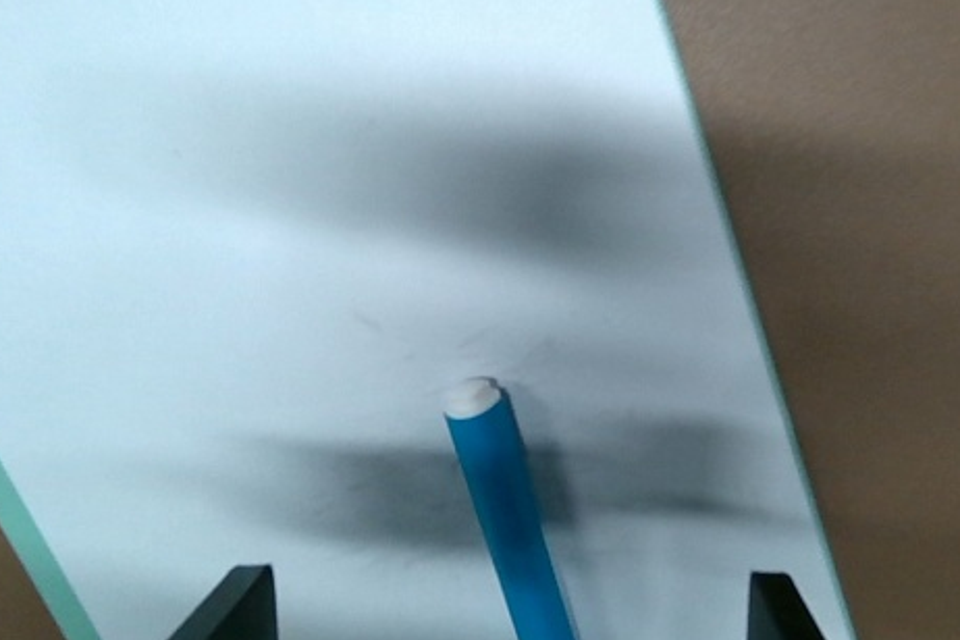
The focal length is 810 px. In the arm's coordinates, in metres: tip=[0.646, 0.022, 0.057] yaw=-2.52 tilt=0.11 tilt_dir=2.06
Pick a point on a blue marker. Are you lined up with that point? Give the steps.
Blue marker: at (481, 424)
Going straight down, the gripper lands at: (532, 478)
Offset right in the picture ≈ -0.012 m
Offset up in the picture ≈ 0.017 m
Picture right, in the arm's axes = (cos(yaw), sin(yaw)) = (cos(-2.52), sin(-2.52)) = (-0.813, -0.582)
Picture up, in the arm's axes = (-sin(yaw), cos(yaw)) = (0.582, -0.813)
Move = offset right × picture right + offset up × picture up = -0.012 × (-0.813, -0.582) + 0.017 × (0.582, -0.813) = (0.020, -0.007) m
New position = tip + move = (0.646, 0.022) + (0.020, -0.007) = (0.666, 0.015) m
Length of the move = √(0.020² + (-0.007)²) = 0.021 m
Lined up (within 0.02 m)? 0.021 ≥ 0.02, so no
